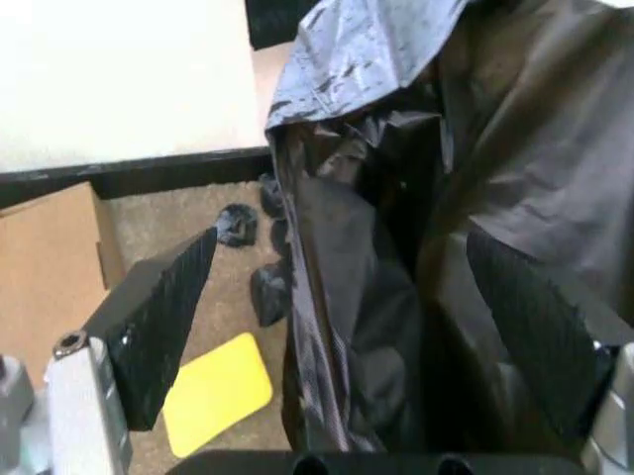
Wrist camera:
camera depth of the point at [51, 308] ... 32.5 cm
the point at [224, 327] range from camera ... 40.9 cm
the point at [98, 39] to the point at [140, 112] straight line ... 7.8 cm
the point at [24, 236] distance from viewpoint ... 34.6 cm
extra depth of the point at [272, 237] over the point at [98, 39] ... 17.1 cm
